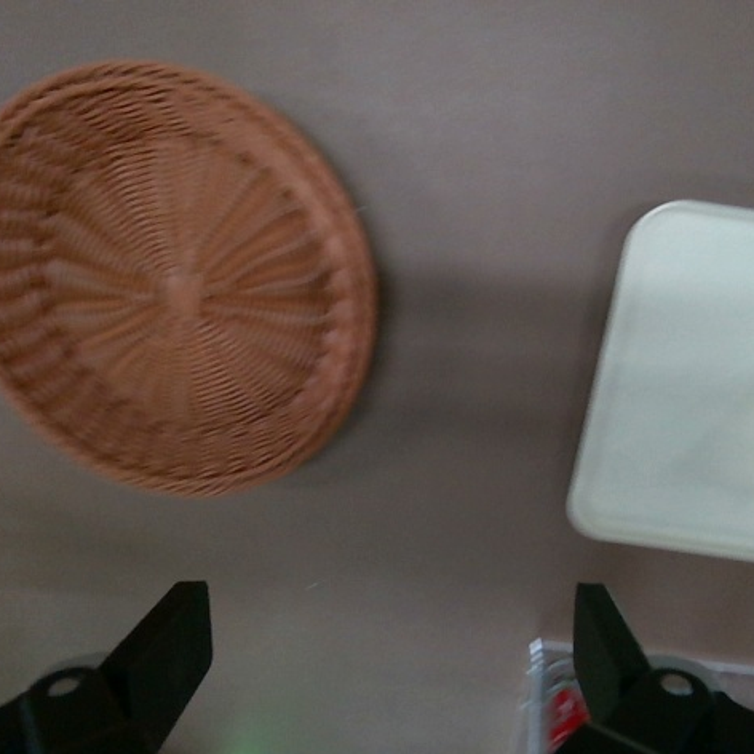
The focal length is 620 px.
basket pixel:
(170, 270)
tray pixel:
(695, 366)
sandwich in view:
0
